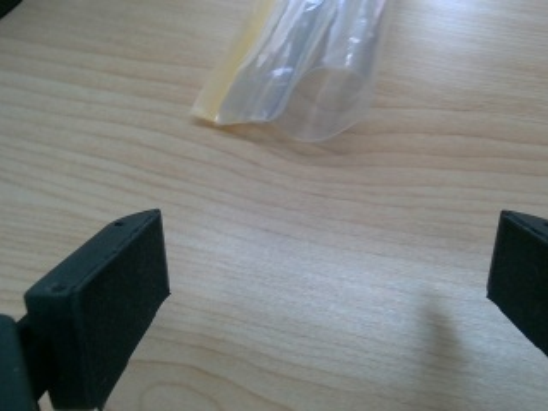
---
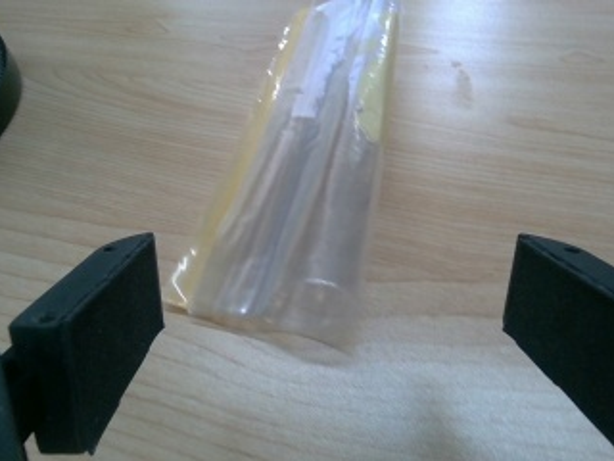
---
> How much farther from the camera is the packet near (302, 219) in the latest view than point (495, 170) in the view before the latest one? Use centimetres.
3.2 cm.
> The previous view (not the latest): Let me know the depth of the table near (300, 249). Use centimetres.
12.8 cm.
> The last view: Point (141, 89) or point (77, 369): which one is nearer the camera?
Point (77, 369).
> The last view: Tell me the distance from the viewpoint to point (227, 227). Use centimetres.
17.4 cm.
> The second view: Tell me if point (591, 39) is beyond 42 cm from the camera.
No.
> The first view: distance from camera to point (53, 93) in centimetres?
17.6 cm.
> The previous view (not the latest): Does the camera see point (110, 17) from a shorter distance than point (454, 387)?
No.
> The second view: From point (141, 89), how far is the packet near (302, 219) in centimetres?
13.6 cm.
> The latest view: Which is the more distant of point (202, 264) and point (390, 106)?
Point (390, 106).
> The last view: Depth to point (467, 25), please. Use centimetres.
25.1 cm.
